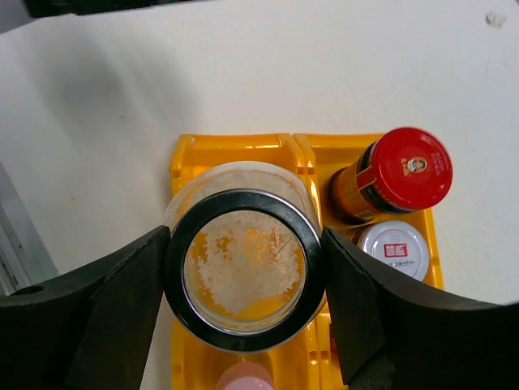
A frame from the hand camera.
How wide should I open the fingers to get around the red-capped jar at column 402, row 174?
61 millimeters
Tell me the distance from the viewpoint to the red-capped jar at column 402, row 174.
239 millimeters
